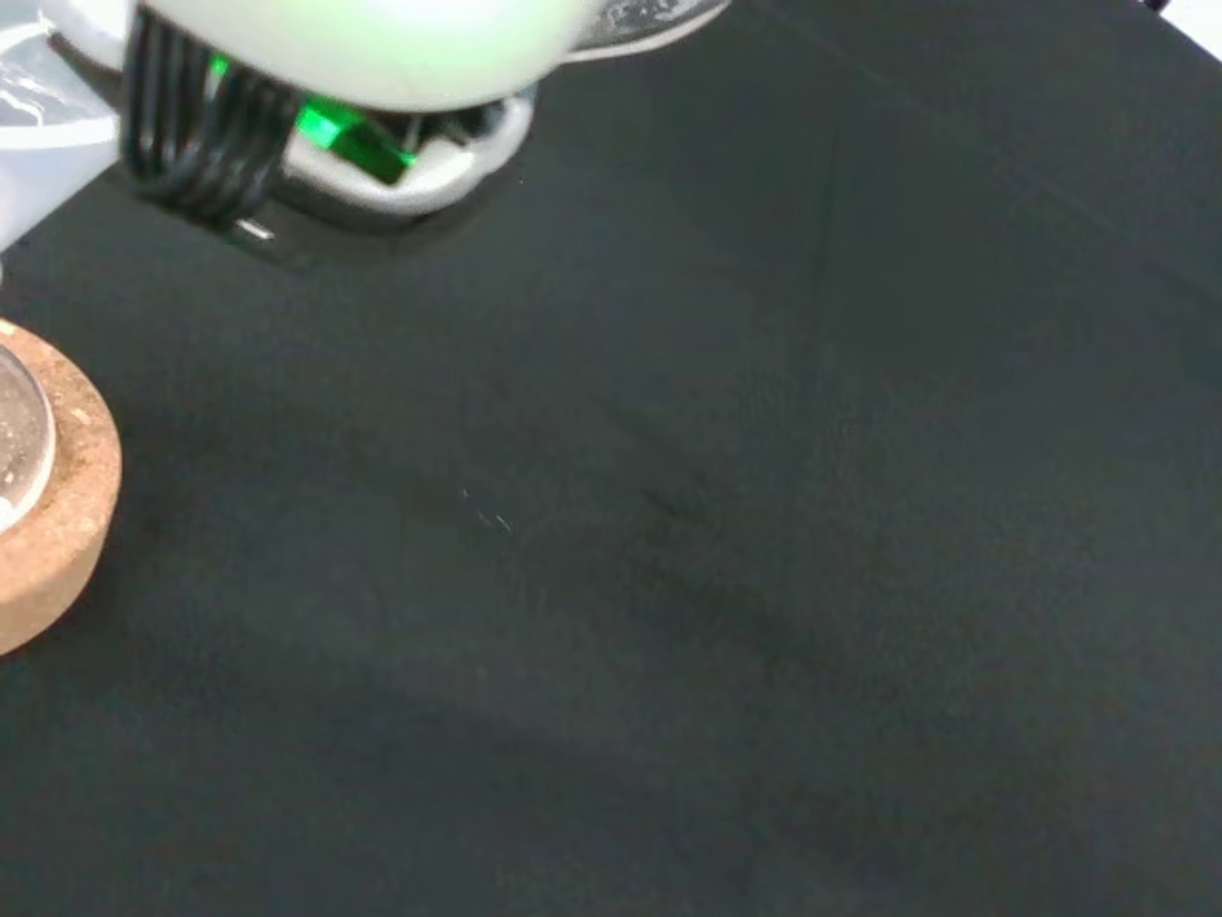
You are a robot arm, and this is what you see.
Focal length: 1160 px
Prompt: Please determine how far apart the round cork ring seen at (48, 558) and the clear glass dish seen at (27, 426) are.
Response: 29 mm

